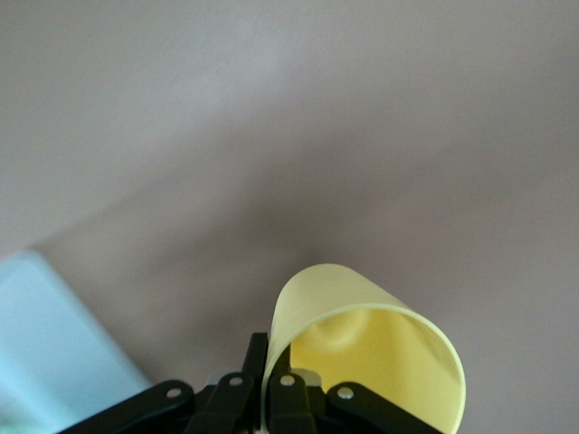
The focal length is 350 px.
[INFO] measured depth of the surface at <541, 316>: 0.366 metres.
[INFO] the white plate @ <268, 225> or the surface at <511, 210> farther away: Not found.
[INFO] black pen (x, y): Not in frame.
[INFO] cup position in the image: <380, 353>
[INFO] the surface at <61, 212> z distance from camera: 0.277 metres.
